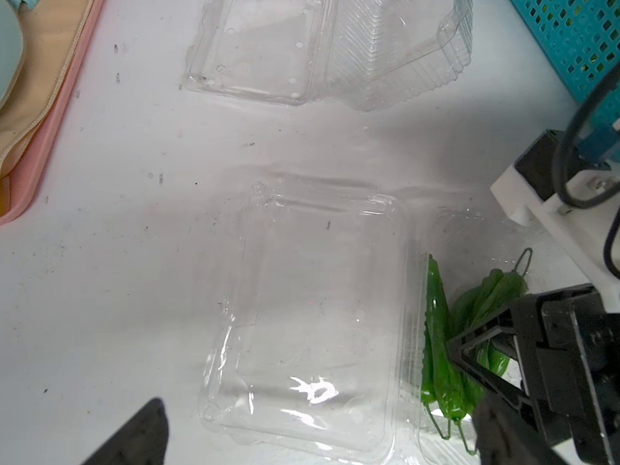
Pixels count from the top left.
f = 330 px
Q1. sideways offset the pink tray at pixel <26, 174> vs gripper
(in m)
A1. left: 0.249

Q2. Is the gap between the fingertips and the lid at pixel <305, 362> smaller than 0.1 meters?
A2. No.

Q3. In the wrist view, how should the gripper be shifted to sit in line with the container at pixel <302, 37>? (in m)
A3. left: 0.013; up: 0.098

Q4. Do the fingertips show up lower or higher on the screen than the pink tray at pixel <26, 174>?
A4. Lower.

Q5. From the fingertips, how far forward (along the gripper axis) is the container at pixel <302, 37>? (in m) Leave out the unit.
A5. 0.343

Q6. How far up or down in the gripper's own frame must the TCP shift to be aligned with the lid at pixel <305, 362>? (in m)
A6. down: 0.121

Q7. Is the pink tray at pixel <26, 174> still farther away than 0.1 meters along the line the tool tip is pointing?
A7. Yes.

